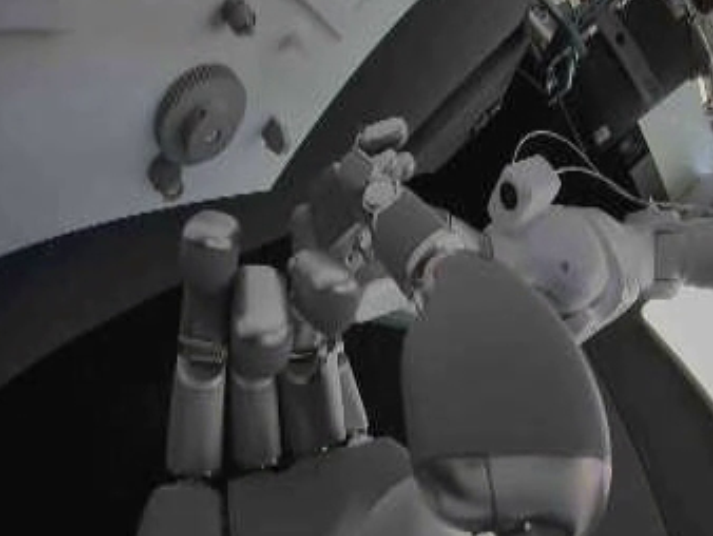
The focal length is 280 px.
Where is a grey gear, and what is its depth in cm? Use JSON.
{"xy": [197, 112], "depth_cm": 13.4}
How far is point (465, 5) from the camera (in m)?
0.290
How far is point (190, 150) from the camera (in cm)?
14.4
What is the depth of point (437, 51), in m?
0.368
